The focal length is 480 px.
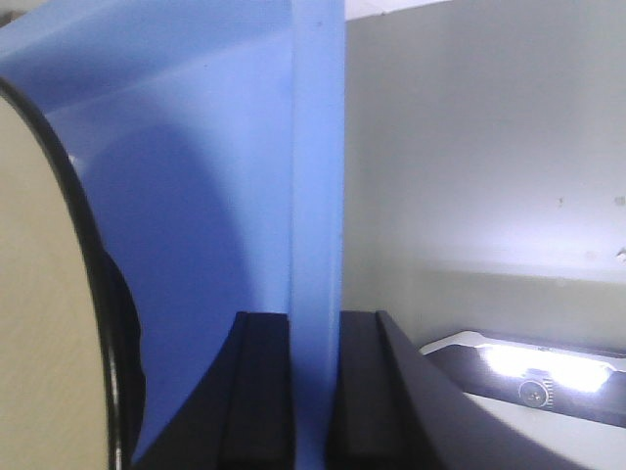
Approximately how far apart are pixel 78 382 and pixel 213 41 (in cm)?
13.1

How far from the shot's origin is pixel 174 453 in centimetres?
6.8

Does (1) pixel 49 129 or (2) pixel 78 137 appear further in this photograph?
(2) pixel 78 137

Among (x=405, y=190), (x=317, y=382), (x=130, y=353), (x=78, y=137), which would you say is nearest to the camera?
(x=317, y=382)

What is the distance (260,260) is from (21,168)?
0.085m

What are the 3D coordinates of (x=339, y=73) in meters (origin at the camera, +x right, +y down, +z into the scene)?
(0.006, -0.033, 0.111)

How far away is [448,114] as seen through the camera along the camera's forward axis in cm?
93.3

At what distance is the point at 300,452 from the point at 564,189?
1016 mm

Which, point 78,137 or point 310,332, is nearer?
point 310,332

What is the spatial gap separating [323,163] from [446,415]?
57mm

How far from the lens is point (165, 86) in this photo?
0.651 feet

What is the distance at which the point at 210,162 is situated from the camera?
190mm

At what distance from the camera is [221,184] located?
7.39 inches

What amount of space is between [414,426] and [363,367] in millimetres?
22

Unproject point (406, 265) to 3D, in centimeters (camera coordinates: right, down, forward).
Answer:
(20.0, 10.0, 102.8)

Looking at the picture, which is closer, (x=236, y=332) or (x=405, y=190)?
(x=236, y=332)

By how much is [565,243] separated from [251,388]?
3.682ft

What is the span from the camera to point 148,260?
0.216 metres

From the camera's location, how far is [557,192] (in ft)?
3.169

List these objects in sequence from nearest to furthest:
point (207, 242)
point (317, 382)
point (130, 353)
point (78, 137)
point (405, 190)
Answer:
point (317, 382)
point (130, 353)
point (207, 242)
point (78, 137)
point (405, 190)

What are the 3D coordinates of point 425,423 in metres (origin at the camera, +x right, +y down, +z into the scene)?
(0.017, 0.031, 0.073)

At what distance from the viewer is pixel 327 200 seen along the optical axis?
10.6cm

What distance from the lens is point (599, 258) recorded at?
1116 millimetres
